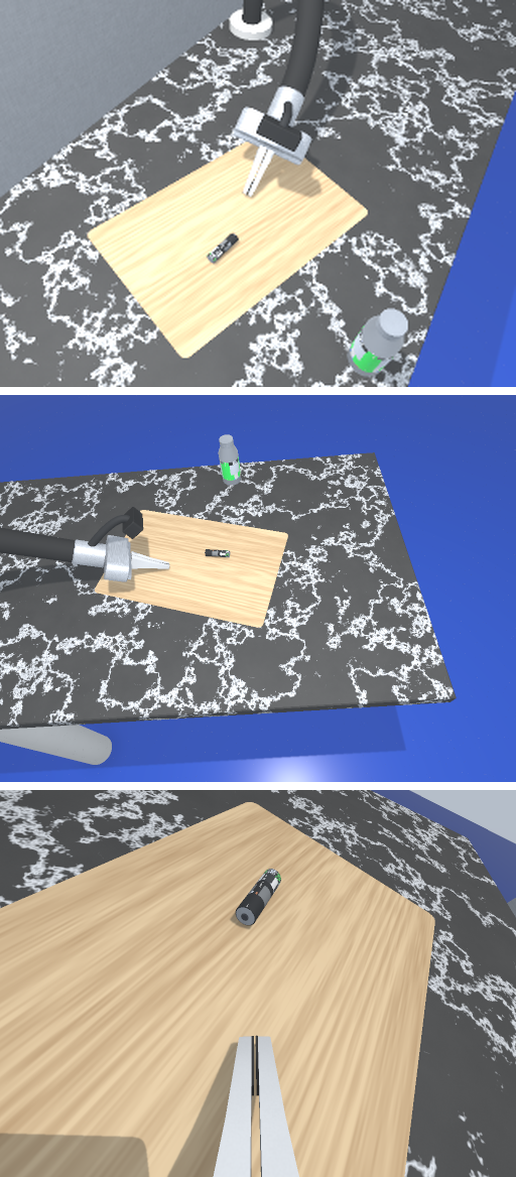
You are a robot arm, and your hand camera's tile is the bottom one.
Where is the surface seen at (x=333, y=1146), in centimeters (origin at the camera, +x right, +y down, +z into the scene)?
(3.3, 7.2, 9.5)

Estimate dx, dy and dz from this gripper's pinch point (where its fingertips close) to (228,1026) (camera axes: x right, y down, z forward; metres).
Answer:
(-0.013, -0.006, 0.006)

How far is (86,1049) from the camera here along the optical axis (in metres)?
0.087

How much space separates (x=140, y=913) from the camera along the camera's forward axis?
0.125 m

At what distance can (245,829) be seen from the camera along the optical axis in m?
0.199

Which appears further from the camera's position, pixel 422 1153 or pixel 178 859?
pixel 178 859

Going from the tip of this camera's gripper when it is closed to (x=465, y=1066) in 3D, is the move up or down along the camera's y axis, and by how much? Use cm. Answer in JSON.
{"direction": "down", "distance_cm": 2.6}

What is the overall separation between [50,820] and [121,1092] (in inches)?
7.12

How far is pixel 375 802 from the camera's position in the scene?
1.127ft

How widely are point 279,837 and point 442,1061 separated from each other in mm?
225

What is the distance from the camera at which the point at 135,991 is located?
0.103 m

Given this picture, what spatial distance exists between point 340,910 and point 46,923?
19.1 centimetres

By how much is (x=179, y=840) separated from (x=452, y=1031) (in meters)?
0.243

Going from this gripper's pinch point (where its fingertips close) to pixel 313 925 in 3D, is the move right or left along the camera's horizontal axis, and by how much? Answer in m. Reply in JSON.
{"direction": "right", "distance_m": 0.043}

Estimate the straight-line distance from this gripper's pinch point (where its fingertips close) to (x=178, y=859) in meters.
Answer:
0.140

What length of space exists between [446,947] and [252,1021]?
202 mm

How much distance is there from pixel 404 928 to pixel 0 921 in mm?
270

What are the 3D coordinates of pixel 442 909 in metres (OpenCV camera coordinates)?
(0.198, -0.080, 0.231)

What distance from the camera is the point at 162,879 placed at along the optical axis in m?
0.142

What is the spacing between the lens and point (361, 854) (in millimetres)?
242

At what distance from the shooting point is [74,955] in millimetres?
103

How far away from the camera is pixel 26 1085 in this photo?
7.7 cm

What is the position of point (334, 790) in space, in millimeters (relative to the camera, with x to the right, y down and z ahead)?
(113, -287, 318)

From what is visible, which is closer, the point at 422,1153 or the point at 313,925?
the point at 422,1153

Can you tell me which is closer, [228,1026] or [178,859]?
[228,1026]
